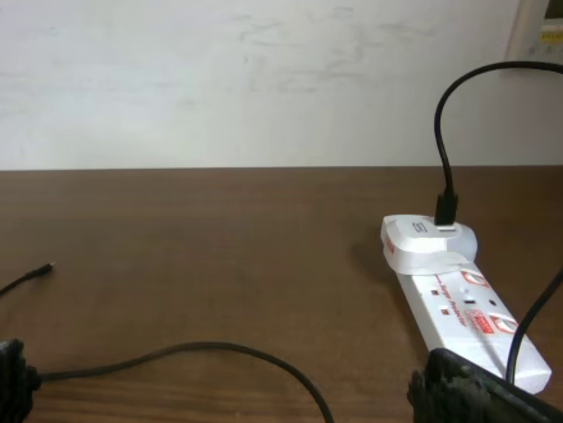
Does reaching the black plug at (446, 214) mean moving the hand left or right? Right.
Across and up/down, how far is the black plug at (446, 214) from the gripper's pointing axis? Right 18.3 centimetres / down 7.4 centimetres.
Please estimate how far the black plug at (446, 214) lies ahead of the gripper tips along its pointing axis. 24.7 centimetres.
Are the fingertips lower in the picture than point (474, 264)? Yes.
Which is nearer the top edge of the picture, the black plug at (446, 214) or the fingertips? The black plug at (446, 214).
